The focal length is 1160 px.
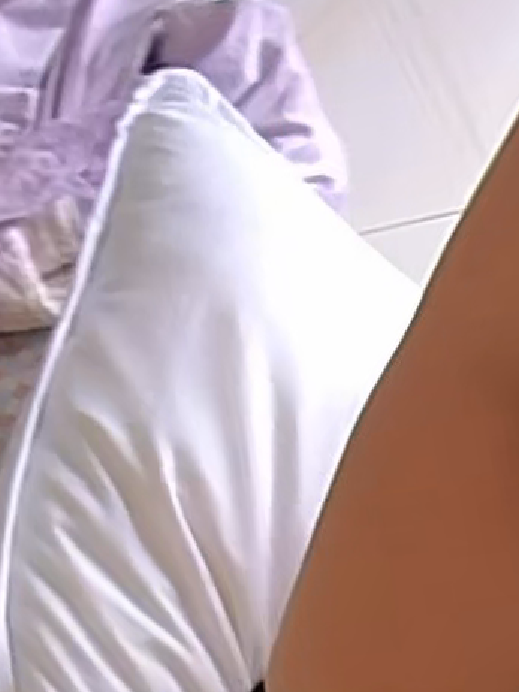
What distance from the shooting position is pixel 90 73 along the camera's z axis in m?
0.83

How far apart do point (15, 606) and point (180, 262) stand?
184mm

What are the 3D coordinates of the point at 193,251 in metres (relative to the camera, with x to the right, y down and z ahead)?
(-0.032, -0.045, 0.564)

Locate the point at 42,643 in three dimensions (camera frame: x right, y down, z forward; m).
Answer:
(-0.088, 0.121, 0.459)

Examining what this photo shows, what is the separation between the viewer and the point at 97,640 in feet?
1.51

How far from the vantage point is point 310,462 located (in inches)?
19.84

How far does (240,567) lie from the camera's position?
487mm

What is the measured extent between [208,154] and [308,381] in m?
0.16

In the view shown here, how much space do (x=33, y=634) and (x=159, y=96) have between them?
32.9 cm

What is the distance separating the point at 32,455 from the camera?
514 millimetres

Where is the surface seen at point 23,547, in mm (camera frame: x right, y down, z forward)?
(-101, 87, 486)

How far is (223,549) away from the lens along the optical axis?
1.606 ft

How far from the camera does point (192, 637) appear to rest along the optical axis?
18.59 inches

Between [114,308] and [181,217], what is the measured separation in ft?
0.20

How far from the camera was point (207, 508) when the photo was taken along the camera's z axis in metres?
0.49

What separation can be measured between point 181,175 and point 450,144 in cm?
142.3

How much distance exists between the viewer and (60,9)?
0.82 m
